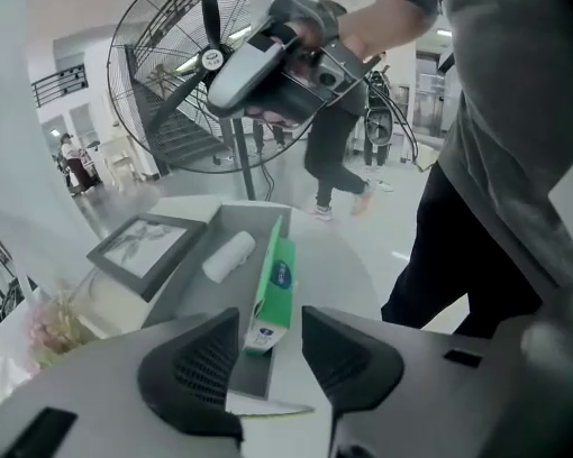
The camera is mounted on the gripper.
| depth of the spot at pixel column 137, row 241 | 17.0 centimeters |
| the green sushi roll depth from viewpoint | green sushi roll not visible |
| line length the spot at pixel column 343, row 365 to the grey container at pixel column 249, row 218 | 24.0 centimeters |
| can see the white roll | yes |
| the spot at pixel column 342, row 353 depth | 7.0 centimeters |
